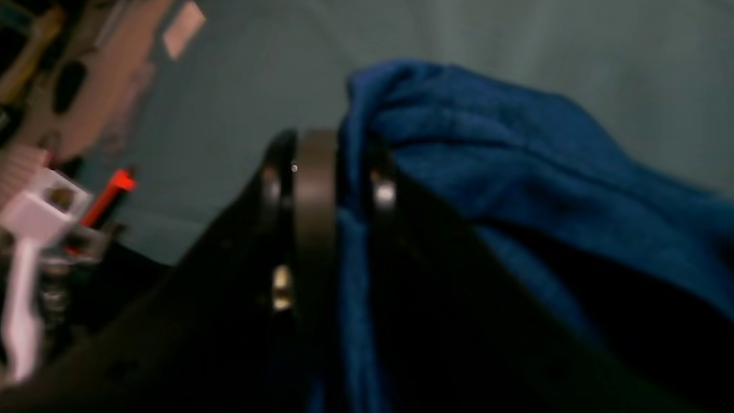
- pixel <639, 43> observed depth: 23.8 centimetres.
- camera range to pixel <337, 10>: 42.5 centimetres.
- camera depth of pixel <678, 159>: 20.7 centimetres.
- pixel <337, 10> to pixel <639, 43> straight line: 25.7 centimetres.
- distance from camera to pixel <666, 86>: 22.2 centimetres.
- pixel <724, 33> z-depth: 21.5 centimetres.
